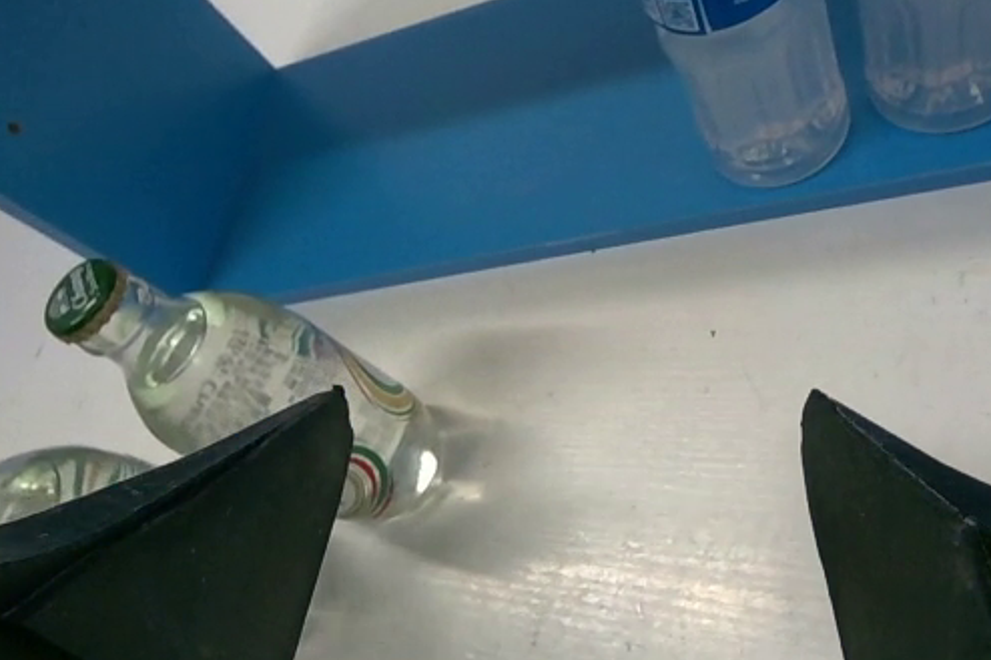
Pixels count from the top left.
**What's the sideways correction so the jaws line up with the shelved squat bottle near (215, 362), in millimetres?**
left 123 mm

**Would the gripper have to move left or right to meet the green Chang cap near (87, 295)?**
left

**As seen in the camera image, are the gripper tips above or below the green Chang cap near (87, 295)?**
below

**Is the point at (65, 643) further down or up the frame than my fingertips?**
down

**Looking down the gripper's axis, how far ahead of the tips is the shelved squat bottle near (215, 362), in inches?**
roughly 2.9 in

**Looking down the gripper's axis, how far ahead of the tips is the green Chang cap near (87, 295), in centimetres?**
roughly 7.3 cm

